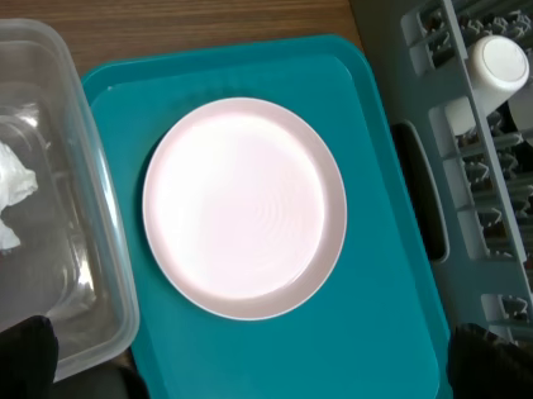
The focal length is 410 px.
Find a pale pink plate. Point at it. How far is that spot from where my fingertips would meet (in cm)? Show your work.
Where the fingertips would meet: at (250, 339), depth ≈ 9.5 cm
Pale pink plate: at (246, 196), depth ≈ 36.2 cm
Forward = object depth - fingertip depth = 36.2 - 9.5 = 26.7 cm
Right of the fingertips ≈ -0.7 cm
Down from the fingertips ≈ -3.1 cm
Straight-line distance = √(forward² + right² + down²) = √(26.7² + (-0.7)² + (-3.1)²) = 26.9 cm
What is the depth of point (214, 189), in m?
0.351
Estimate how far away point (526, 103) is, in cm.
44.7
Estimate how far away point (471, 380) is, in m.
0.086
